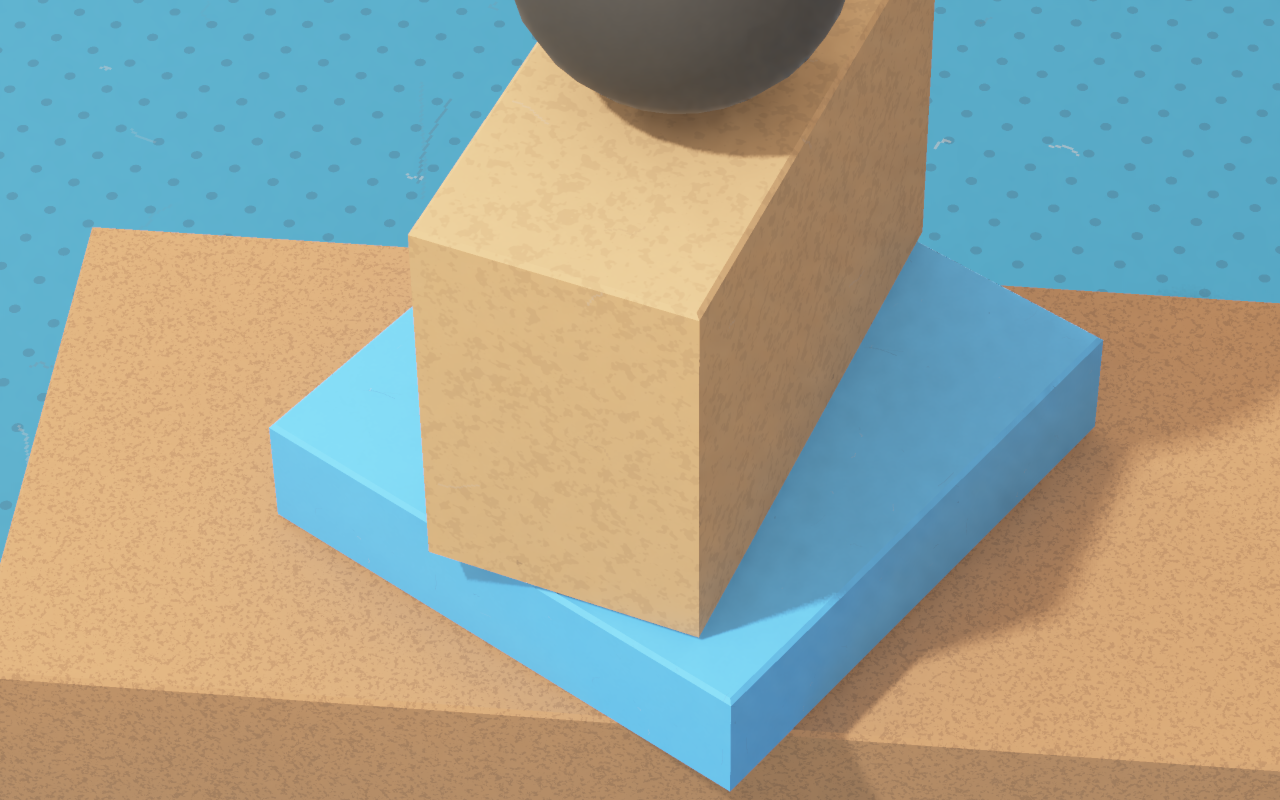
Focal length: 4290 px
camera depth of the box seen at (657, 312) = 0.663 m
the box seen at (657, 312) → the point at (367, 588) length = 0.115 m
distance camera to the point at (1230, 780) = 0.729 m
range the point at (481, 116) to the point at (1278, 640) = 0.266 m
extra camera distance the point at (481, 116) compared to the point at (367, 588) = 0.186 m
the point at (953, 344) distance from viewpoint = 0.762 m
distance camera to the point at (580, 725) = 0.736 m
